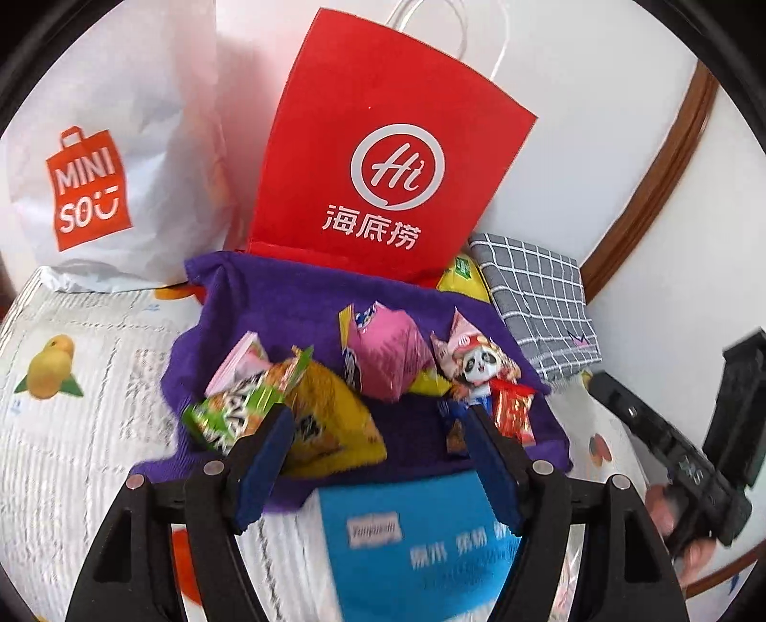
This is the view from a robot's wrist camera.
A laser rangefinder at the camera fires one pulse that strikes both the pink packet at pixel (248, 357) and the blue printed pack at pixel (416, 551). Does the reflection off the pink packet at pixel (248, 357) come back later? -> yes
If you stood in front of the camera, facing it, which way, left or right, would you turn your head to look straight at the pink packet at pixel (248, 357)? -> right
Which direction should the blue printed pack at pixel (416, 551) be nudged, right or left, to bring it sideways toward the pink packet at pixel (248, 357) in the picture? -> left
